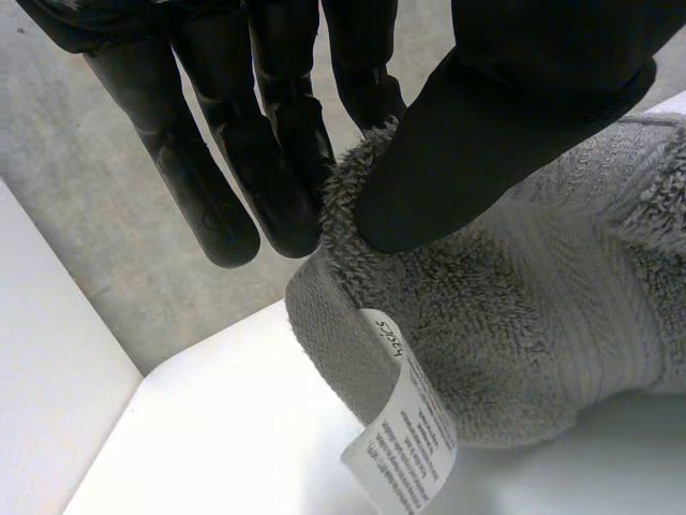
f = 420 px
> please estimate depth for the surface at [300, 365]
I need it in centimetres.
45.0 cm
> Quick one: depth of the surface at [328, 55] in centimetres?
59.2 cm
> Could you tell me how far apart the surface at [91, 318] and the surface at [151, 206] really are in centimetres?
17.8 cm
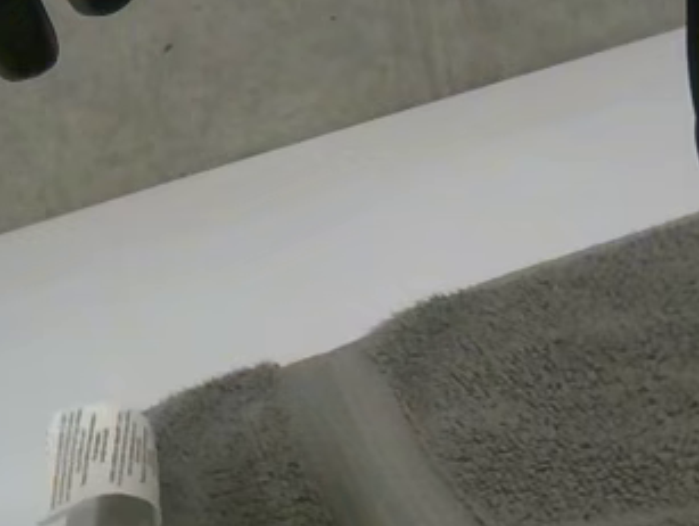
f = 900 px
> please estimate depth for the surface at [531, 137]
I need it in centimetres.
60.2 cm
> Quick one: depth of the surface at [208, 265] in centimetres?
54.7 cm
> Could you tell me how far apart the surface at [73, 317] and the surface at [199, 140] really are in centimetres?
23.6 cm
